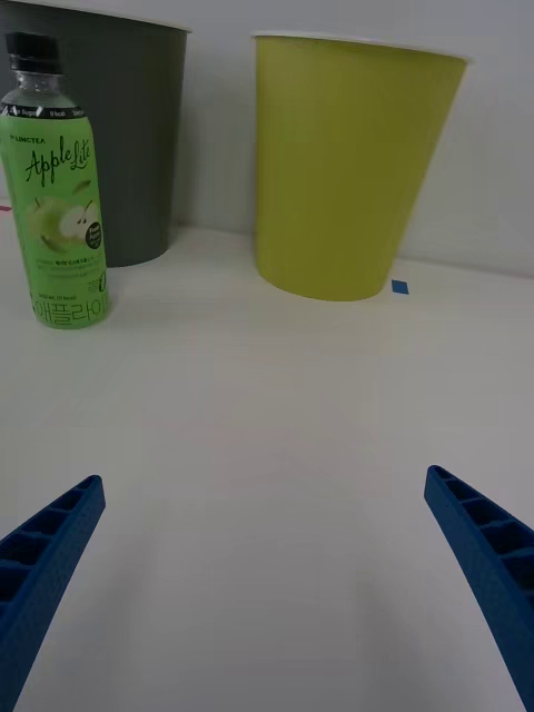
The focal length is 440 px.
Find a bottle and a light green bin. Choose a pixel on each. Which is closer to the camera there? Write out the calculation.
Bottle: at (58, 195), depth ≈ 31.1 cm
Light green bin: at (348, 168), depth ≈ 38.9 cm
Comparison: 31.1 < 38.9
Closer to the camera: bottle
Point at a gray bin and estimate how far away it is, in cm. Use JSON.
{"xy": [134, 135], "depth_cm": 41.8}
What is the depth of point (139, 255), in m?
0.497
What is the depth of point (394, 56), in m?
0.330
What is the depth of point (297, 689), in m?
0.174
